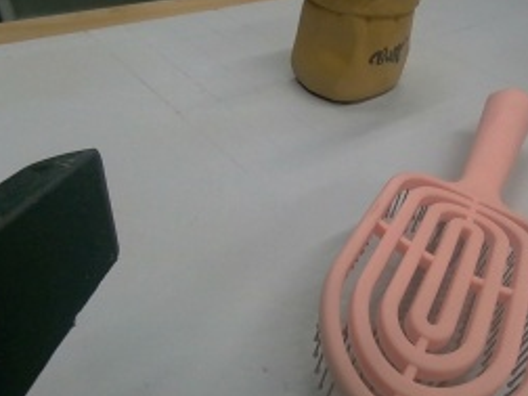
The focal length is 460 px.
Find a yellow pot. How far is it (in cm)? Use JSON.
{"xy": [355, 24], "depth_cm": 28.1}
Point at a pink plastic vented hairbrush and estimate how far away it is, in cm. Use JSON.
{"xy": [445, 286], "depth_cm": 16.2}
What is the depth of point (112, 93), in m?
0.295
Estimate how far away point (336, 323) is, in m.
0.138
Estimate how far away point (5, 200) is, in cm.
6.7
